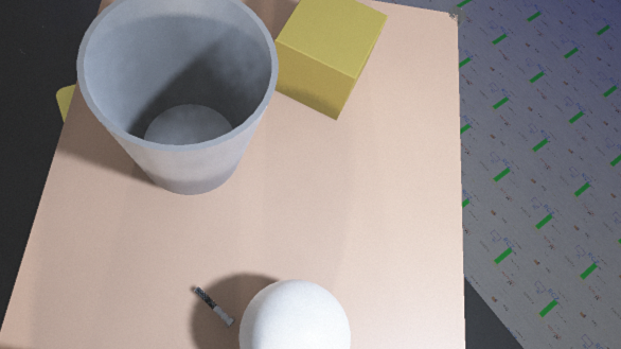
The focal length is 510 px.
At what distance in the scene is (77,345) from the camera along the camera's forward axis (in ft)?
0.873

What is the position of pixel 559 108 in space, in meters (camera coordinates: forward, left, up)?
(1.831, -0.857, 0.227)

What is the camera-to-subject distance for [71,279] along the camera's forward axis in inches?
10.94

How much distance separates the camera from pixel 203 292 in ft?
0.933

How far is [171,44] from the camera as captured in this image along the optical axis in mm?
278

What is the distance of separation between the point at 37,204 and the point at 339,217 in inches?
19.47

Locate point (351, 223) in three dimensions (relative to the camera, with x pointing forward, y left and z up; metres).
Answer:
(0.318, -0.025, -0.030)

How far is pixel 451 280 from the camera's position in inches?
12.41

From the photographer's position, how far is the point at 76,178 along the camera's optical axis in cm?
30.0

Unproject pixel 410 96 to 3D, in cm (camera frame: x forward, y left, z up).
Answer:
(36.1, -6.9, 5.5)

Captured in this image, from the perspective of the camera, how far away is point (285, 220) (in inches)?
12.28

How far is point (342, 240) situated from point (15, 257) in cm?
49.5

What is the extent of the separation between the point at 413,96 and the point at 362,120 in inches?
1.69

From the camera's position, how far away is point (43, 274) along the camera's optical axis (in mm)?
276

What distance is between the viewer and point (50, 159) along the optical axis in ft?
2.186
